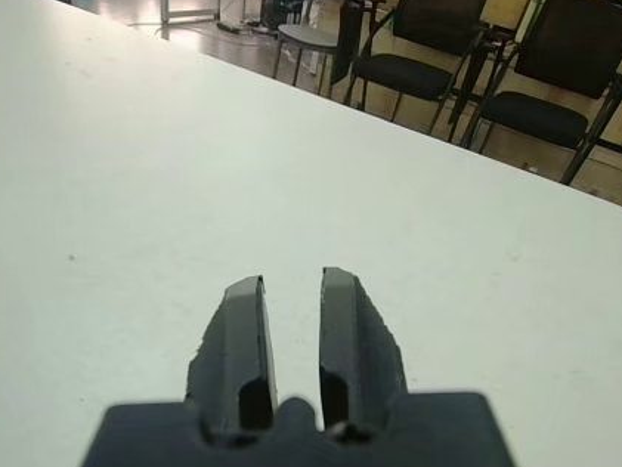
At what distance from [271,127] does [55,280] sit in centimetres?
30.7

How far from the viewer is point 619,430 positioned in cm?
22.8

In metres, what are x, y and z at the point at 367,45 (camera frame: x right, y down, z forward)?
(0.285, -0.948, 2.413)

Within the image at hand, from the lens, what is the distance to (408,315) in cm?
27.6

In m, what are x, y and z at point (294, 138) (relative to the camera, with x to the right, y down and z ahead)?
(-0.017, -0.099, 0.485)

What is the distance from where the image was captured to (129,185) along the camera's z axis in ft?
1.13

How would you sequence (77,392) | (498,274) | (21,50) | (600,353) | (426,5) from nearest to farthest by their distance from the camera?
(77,392)
(600,353)
(498,274)
(21,50)
(426,5)

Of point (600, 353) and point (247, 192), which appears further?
point (247, 192)

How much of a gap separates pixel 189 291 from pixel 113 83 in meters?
0.37

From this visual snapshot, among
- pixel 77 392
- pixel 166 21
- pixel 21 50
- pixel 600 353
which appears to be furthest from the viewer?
pixel 166 21

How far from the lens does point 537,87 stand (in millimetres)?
2377

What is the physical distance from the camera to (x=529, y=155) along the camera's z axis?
2.48 metres

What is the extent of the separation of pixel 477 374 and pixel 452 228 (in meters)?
0.17

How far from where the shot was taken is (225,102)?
537mm

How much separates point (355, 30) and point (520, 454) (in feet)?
7.80

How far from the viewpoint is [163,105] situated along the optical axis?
19.48 inches

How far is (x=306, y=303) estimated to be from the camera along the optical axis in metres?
0.27

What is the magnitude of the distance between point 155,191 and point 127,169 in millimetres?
40

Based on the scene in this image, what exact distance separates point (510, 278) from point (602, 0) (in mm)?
2354

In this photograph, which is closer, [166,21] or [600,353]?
[600,353]

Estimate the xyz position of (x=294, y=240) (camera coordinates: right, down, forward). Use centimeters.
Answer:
(-1.2, 0.5, 32.5)

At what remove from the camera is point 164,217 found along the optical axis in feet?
1.04

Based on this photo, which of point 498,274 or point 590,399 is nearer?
point 590,399
